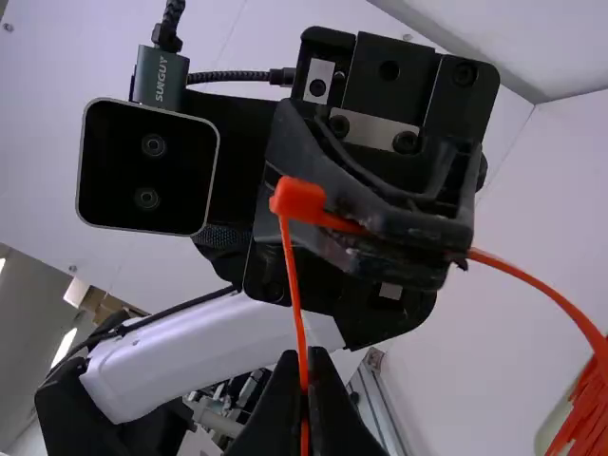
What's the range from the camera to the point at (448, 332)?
Close to 0.661 metres.
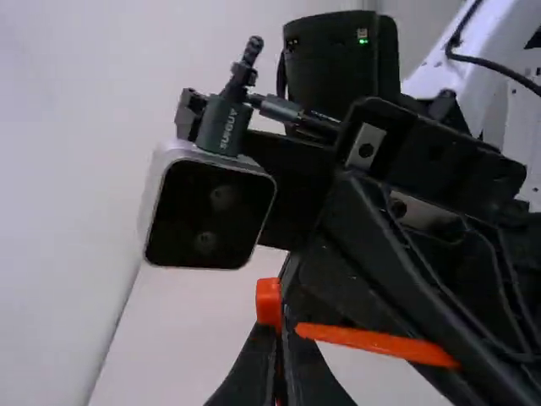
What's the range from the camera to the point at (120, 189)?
Close to 0.884 metres.
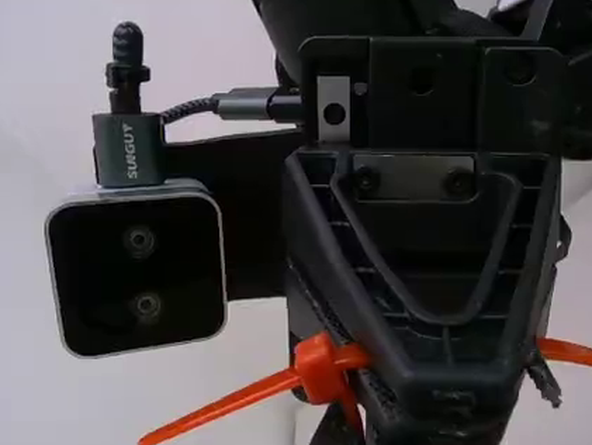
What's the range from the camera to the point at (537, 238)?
Close to 0.093 metres.
